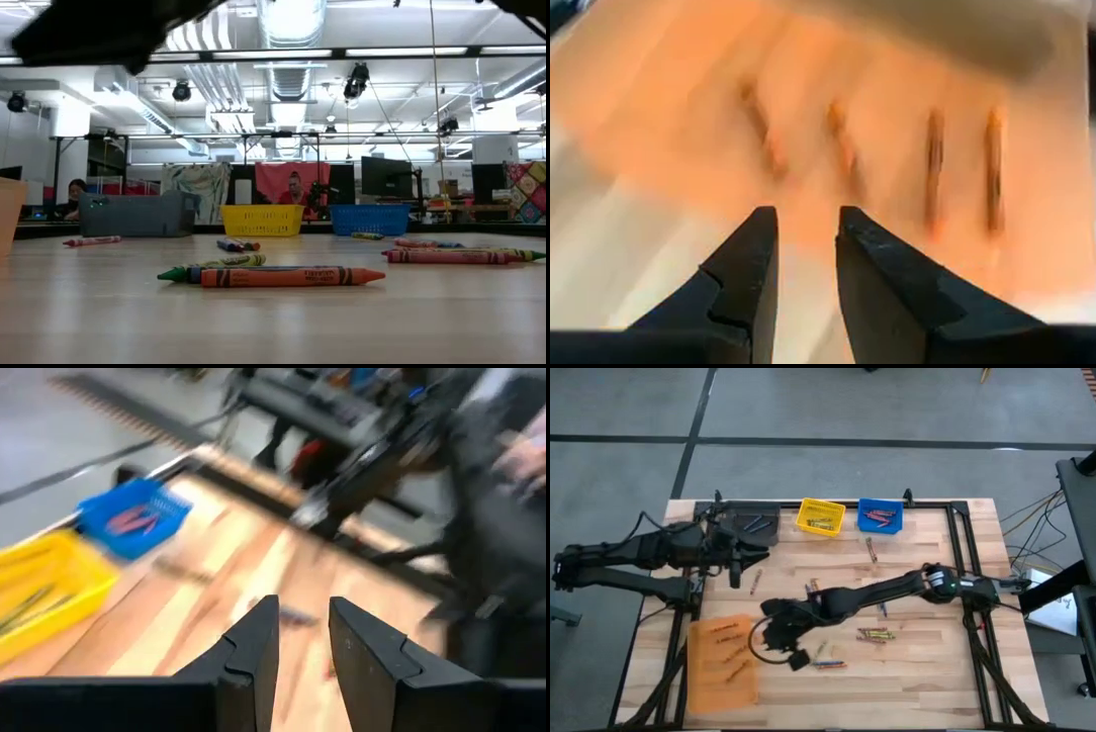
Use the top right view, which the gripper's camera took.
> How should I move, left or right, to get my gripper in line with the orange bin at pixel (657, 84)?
left
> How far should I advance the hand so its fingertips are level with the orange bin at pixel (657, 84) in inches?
about 7.4 inches
